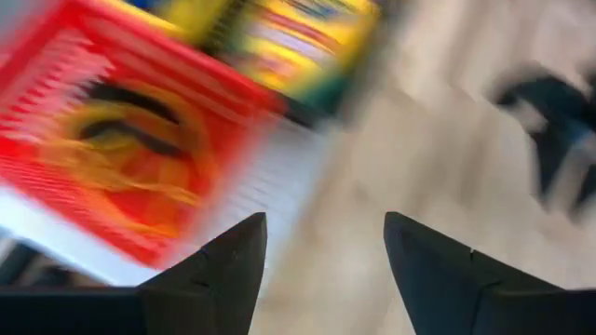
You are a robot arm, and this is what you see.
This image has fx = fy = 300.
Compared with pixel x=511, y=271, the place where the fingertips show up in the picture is higher.
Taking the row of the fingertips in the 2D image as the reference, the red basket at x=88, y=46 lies above it.
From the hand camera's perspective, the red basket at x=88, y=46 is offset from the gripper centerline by 0.065m up.
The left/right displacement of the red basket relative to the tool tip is 0.149m to the left.
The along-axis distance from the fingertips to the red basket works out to 0.114m.
